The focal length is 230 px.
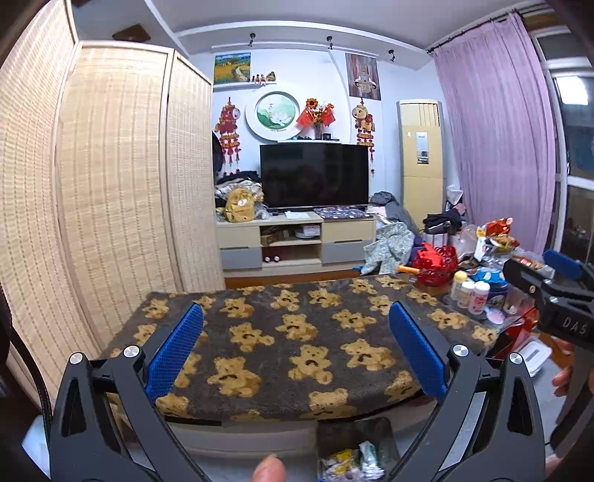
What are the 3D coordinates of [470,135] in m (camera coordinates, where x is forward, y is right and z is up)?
(1.614, 1.700, 1.026)

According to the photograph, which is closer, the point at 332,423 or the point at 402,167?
the point at 332,423

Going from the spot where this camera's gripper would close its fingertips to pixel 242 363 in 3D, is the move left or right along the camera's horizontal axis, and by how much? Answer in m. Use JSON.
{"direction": "left", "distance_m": 0.134}

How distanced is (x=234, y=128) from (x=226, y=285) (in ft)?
5.106

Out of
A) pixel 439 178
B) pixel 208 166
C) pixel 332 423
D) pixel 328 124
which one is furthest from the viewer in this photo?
pixel 328 124

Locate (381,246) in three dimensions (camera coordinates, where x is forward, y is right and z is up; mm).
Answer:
(1933, 737, -65)

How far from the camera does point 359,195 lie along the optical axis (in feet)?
7.384

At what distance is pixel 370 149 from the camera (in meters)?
2.302

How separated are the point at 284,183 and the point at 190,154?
119.0cm

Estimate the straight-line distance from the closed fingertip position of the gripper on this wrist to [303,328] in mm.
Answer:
534

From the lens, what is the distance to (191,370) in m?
0.433

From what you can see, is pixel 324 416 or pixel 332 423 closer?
pixel 324 416

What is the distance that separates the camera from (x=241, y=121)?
208.3 centimetres

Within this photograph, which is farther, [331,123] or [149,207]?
[331,123]

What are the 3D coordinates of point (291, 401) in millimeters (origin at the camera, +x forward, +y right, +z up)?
(372, -14, -323)

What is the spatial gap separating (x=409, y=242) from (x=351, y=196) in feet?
2.494

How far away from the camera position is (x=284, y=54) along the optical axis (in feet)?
6.304

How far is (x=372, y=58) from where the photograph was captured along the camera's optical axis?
2.014 m

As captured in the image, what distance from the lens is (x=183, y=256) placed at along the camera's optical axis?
98.4 centimetres

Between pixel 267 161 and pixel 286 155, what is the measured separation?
19.4 centimetres

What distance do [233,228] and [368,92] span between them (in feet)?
6.851

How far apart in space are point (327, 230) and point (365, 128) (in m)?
1.297

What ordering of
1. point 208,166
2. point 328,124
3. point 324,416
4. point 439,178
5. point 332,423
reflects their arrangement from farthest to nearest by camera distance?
point 328,124, point 439,178, point 208,166, point 332,423, point 324,416

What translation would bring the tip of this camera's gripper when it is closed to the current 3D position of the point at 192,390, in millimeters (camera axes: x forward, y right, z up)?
(244, -227, -293)

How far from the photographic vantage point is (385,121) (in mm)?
2237

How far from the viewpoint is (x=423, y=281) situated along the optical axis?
0.814 meters

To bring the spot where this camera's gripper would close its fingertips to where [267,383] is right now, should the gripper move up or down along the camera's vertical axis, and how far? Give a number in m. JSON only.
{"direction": "down", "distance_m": 0.275}
